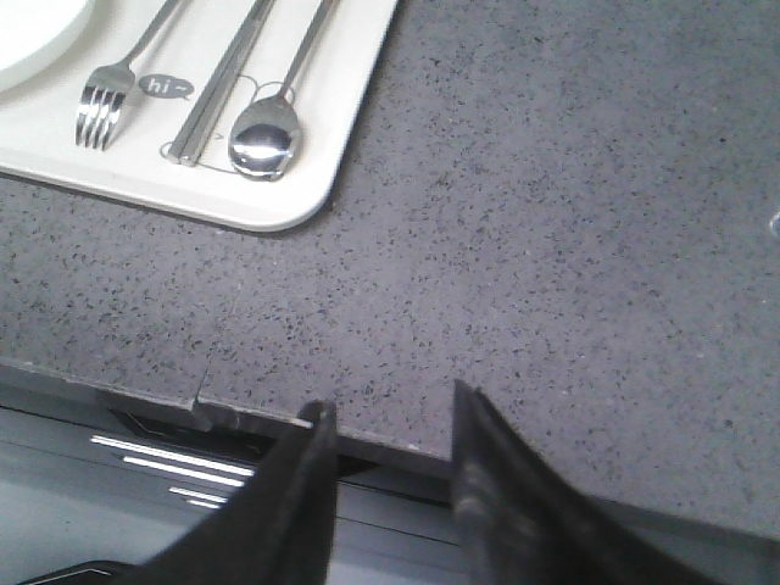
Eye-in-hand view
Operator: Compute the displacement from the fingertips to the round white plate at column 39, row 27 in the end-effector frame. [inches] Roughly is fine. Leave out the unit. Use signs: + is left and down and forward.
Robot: +8, -3, +11
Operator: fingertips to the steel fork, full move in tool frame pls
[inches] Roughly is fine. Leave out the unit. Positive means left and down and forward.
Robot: +6, -2, +10
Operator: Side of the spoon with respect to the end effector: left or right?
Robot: left
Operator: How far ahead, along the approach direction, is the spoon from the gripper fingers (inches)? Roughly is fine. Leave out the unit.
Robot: 9
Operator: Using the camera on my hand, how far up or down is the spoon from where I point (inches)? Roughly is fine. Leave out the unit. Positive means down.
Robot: -1
